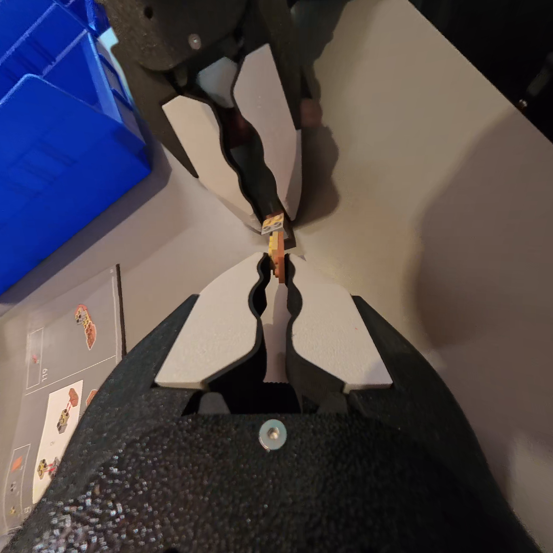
[request] At what distance from the camera does the orange-and-yellow brick plate @ (277, 254) appear? Use mm. Reply in plain English.
[reply] Somewhere near 117 mm.
[request] At what distance from the camera does pixel (76, 309) appear? Use mm. Reply in plain English.
[reply] Somewhere near 226 mm.
[request] At what distance from the camera does pixel (170, 149) appear? Use mm. Reply in plain English.
[reply] Somewhere near 142 mm.
[request] At what distance from the camera does pixel (71, 325) appear? Use mm. Reply in plain English.
[reply] Somewhere near 222 mm.
[request] At what distance from the camera does pixel (196, 185) appear? Use mm. Reply in plain English.
[reply] Somewhere near 217 mm.
[request] At what distance from the camera does pixel (243, 361) appear? Use mm. Reply in plain English.
[reply] Somewhere near 68 mm.
